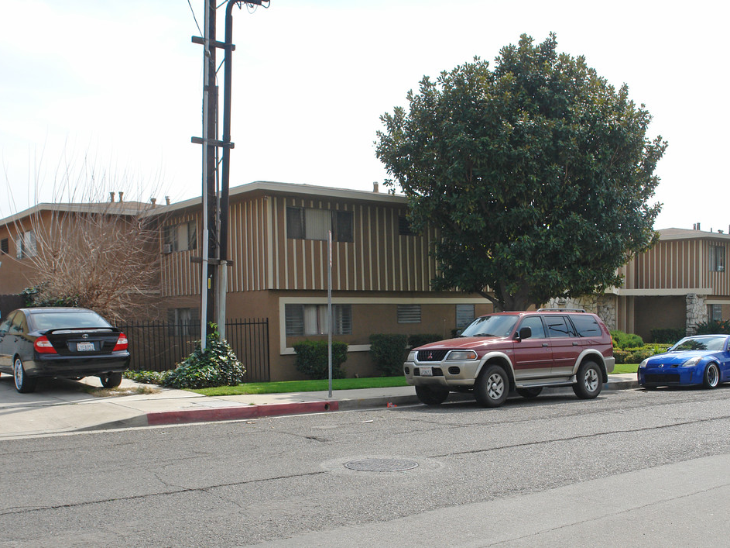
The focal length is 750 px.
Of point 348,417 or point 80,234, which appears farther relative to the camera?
point 80,234

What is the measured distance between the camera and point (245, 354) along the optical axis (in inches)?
814

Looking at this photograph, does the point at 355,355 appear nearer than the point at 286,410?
No

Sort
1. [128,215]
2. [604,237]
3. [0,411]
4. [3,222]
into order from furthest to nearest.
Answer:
[3,222]
[128,215]
[604,237]
[0,411]

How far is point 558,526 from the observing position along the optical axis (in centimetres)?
568

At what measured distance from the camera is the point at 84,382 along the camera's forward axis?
51.2 ft

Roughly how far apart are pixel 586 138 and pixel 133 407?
1281 cm

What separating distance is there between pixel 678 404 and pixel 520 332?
10.5 ft

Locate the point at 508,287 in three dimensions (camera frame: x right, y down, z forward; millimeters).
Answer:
(3749, 343, 19424)

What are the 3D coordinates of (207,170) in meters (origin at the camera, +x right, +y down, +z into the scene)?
(-3.40, -2.24, 16.53)

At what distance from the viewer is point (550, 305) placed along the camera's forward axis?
95.9 ft

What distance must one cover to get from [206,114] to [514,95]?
7680mm

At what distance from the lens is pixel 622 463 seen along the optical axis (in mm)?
8070

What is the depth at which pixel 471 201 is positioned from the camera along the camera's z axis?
61.3ft

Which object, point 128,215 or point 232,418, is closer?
point 232,418

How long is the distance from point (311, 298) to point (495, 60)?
318 inches

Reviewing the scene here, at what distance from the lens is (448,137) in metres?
18.8

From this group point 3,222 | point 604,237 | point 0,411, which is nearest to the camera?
point 0,411

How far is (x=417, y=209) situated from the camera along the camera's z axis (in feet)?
65.1

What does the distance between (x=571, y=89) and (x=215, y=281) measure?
1031 centimetres

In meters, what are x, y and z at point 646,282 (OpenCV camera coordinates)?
(13.36, 0.41, 35.09)

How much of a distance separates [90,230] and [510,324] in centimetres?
1321

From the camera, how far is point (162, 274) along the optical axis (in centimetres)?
2467
